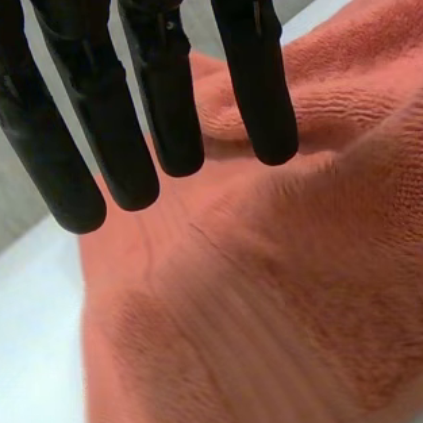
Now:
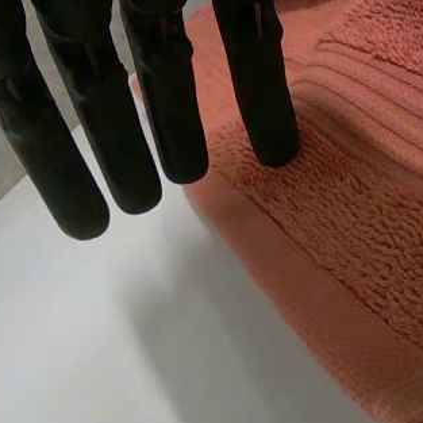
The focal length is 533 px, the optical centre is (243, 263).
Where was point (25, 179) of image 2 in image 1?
out of view
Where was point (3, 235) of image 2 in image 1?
out of view
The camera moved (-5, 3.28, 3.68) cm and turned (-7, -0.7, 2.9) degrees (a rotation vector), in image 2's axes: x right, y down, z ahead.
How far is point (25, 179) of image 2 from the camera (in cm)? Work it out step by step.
Same point in image 1: out of view, so can't triangulate
Depth by eye ≈ 54.7 cm
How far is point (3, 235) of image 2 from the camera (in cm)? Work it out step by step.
Same point in image 1: out of view, so can't triangulate
Depth by eye ≈ 43.1 cm
